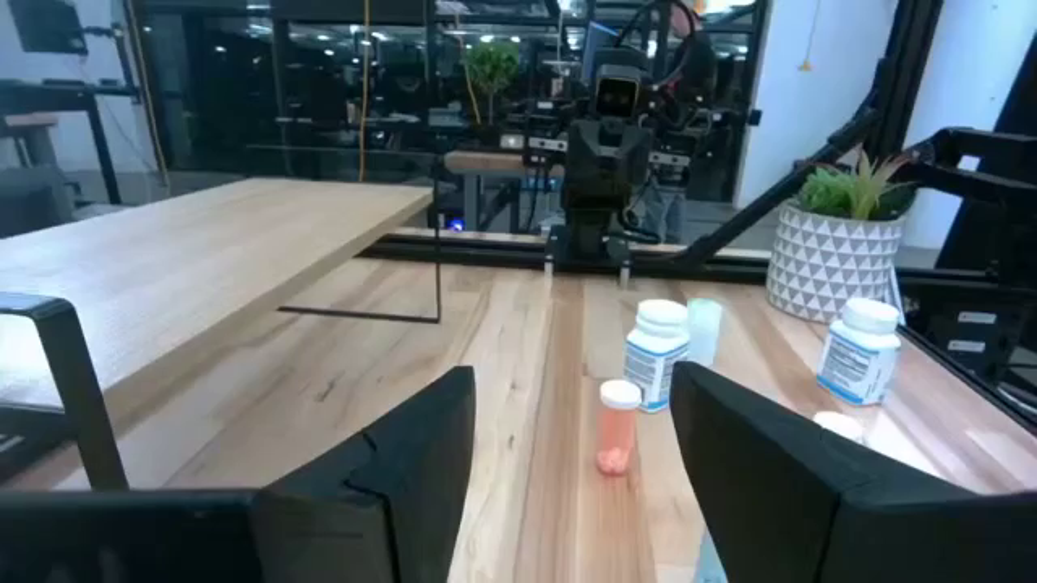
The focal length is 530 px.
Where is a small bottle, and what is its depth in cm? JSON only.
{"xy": [621, 394], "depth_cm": 33.9}
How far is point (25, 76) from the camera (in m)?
2.744
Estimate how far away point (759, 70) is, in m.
3.552
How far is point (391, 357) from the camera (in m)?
0.502
